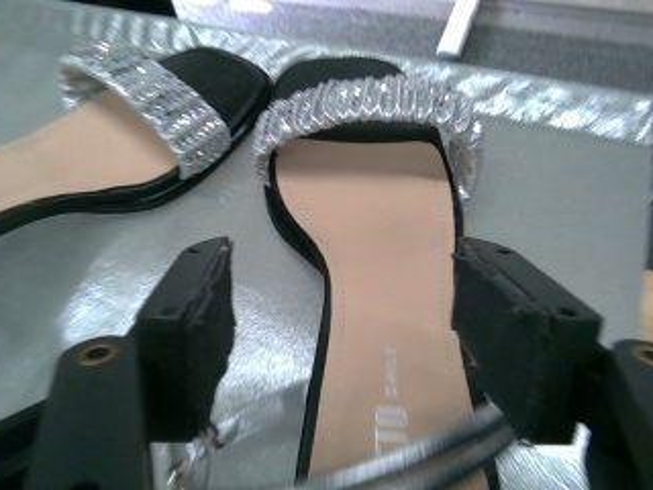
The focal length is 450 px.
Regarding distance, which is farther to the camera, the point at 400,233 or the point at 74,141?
the point at 74,141

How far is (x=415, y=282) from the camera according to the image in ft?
0.570

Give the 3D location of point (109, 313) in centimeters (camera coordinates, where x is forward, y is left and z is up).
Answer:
(19.9, 10.0, -3.2)

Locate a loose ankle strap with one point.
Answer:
(425, 454)

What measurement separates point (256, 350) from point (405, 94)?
0.412 feet

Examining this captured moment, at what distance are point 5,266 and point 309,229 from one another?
158mm

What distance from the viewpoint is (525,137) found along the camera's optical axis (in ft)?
0.729

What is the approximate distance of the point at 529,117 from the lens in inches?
8.95

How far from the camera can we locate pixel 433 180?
0.198m

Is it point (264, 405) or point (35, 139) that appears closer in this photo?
point (264, 405)

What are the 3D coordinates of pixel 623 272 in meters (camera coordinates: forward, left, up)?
(0.188, -0.122, -0.011)

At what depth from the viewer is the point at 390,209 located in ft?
0.627

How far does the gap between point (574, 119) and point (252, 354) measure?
7.59 inches

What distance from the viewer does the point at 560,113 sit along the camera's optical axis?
0.745 feet

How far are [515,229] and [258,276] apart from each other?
117 mm

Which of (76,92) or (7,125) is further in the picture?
(7,125)

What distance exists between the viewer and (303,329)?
7.56 inches

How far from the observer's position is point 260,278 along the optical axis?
7.98 inches
